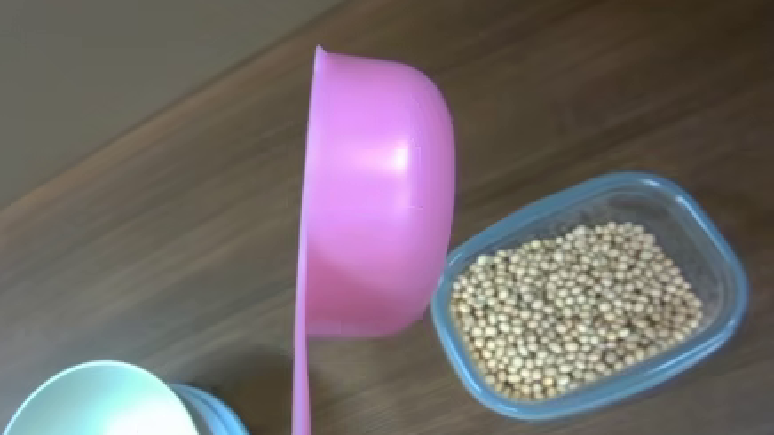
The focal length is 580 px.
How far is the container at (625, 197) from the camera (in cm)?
31.2
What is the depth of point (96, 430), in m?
0.43
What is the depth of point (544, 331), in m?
0.34
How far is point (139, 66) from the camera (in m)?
0.51
